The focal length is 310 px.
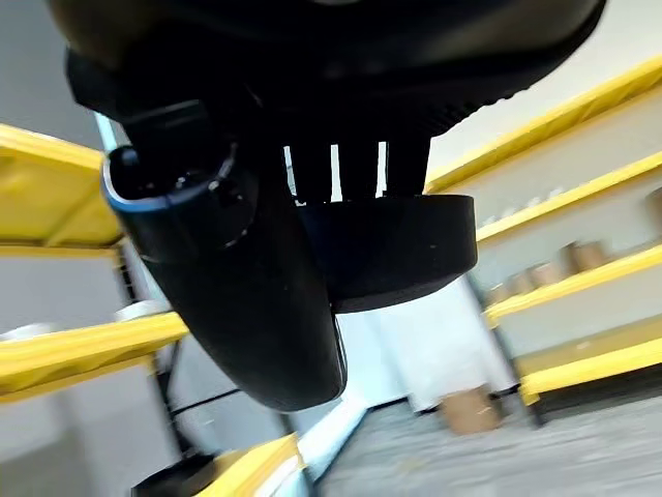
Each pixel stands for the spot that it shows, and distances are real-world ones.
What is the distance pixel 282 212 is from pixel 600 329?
6.626 feet

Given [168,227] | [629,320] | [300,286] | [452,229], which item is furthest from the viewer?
[629,320]

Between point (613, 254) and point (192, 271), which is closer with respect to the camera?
point (192, 271)

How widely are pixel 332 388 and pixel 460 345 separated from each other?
1.863 metres

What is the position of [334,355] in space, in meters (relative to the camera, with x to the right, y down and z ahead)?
(0.002, 0.031, 0.100)

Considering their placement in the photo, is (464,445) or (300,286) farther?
(464,445)

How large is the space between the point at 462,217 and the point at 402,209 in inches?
0.92

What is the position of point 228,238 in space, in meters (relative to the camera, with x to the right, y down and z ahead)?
(-0.021, -0.004, 0.066)

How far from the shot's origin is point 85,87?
0.053m

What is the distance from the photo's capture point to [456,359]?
1765mm

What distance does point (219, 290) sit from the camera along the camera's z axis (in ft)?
0.243

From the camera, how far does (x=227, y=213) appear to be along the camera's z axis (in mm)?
62

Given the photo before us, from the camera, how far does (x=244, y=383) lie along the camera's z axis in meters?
0.095

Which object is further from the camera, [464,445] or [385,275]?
[464,445]

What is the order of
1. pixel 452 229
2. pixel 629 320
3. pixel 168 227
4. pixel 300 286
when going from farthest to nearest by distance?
pixel 629 320
pixel 452 229
pixel 300 286
pixel 168 227

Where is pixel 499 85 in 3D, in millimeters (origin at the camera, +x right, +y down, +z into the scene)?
(31, -31, 56)

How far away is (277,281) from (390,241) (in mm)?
40

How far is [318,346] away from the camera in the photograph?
0.305 ft

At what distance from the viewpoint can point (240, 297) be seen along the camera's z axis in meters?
0.077

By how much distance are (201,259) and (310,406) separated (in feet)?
0.212

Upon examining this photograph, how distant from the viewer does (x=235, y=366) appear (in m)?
0.090

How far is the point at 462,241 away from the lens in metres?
0.106
